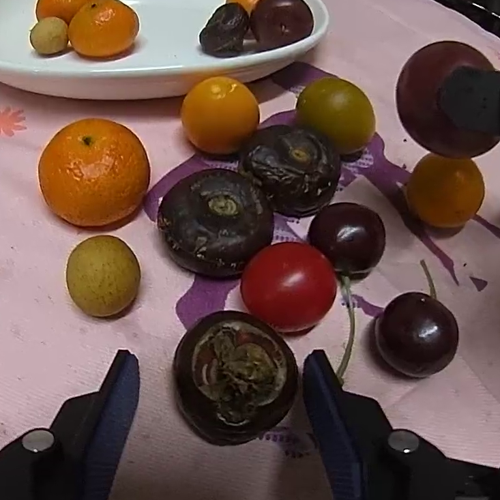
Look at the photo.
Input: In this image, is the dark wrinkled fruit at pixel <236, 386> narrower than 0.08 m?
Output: Yes
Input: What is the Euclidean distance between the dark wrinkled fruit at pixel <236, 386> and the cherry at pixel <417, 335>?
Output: About 0.060 m
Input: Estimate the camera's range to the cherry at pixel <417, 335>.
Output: About 0.121 m
